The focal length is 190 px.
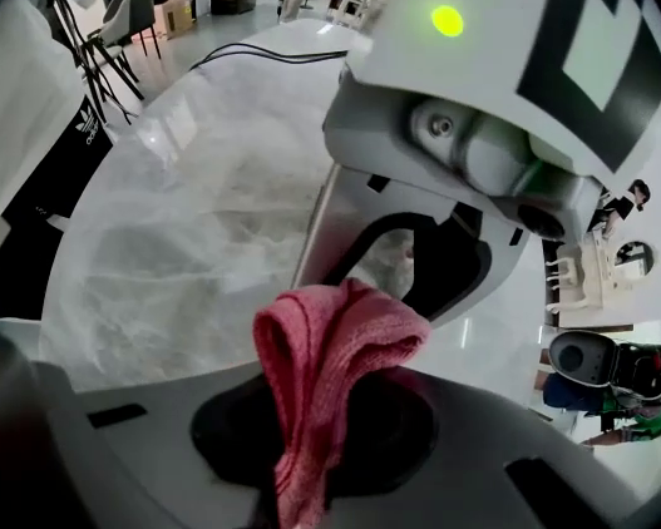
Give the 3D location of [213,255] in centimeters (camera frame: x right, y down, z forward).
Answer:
(-8.1, -0.6, 11.8)

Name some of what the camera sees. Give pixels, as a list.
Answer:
- cloth (329, 339)

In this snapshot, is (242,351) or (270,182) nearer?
(242,351)

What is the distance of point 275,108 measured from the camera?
0.15 meters

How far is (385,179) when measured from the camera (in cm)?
6.1

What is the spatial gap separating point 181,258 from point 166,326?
0.05 metres

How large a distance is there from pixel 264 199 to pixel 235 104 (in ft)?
0.40

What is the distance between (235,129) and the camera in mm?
138

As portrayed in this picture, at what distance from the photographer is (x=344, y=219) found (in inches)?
2.80

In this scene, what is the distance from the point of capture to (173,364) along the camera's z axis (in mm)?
98

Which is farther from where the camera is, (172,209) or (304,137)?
(304,137)

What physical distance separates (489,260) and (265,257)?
136 millimetres

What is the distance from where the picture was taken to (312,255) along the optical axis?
3.27 inches

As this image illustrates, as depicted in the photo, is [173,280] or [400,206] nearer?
[400,206]

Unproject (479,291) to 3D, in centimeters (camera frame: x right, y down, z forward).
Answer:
(8.8, 1.6, 9.5)

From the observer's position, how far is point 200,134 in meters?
0.13

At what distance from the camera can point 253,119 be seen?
0.478 ft

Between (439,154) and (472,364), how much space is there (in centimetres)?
22.5
